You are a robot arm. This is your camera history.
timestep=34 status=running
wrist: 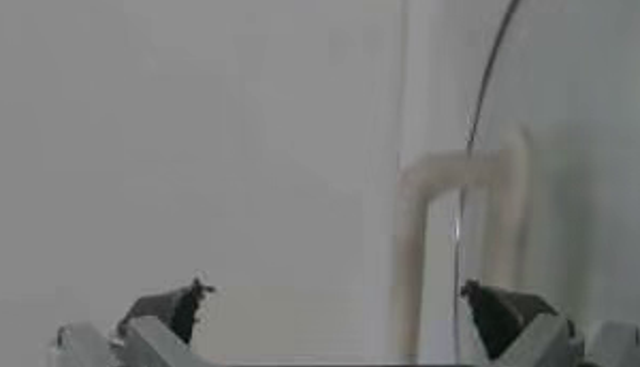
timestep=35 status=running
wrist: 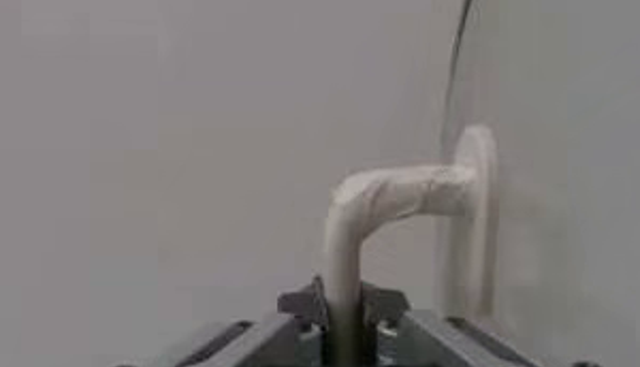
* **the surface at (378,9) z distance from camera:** 49.9 cm
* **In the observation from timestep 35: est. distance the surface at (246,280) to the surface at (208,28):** 18.8 cm
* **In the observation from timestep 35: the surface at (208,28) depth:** 50.5 cm
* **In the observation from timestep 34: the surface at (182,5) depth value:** 58.7 cm
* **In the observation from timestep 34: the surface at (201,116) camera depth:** 59.9 cm
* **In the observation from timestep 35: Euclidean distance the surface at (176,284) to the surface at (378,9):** 25.2 cm
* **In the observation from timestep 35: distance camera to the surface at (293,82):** 50.8 cm
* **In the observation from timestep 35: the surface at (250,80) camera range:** 50.9 cm
